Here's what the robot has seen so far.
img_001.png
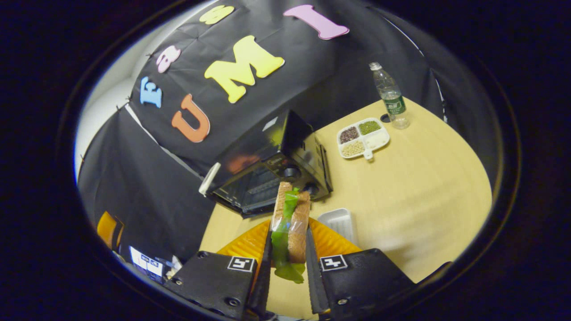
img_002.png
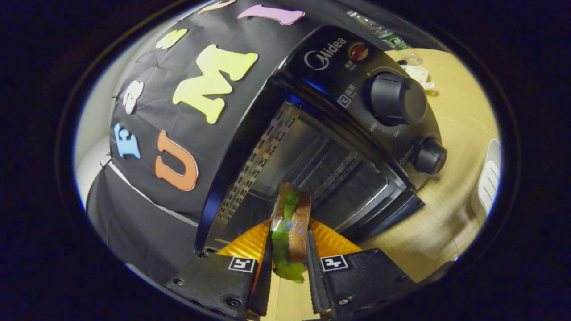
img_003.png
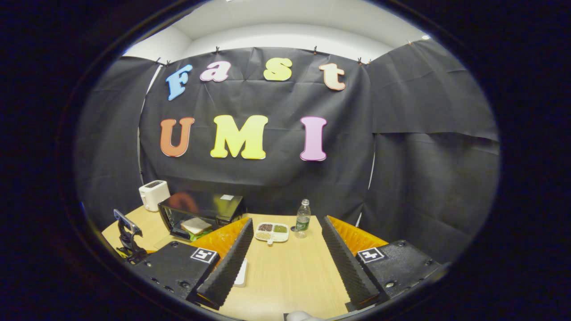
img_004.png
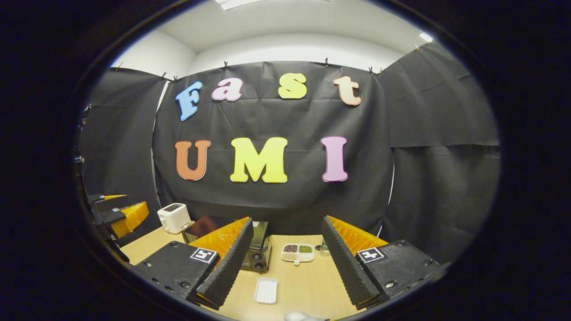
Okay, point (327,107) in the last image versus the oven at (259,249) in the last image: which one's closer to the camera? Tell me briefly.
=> That's the oven at (259,249) in the last image.
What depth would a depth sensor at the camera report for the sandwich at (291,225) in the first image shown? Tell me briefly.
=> 113 mm, roughly.
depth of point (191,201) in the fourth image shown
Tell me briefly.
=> Looks like 798 mm.
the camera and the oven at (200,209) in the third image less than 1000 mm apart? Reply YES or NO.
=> YES
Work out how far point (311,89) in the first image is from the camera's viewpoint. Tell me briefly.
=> Approximately 506 mm.
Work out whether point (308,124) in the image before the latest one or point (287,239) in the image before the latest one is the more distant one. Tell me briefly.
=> Point (308,124) in the image before the latest one is the farther one.
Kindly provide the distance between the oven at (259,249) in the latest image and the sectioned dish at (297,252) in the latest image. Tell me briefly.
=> 283 mm or so.
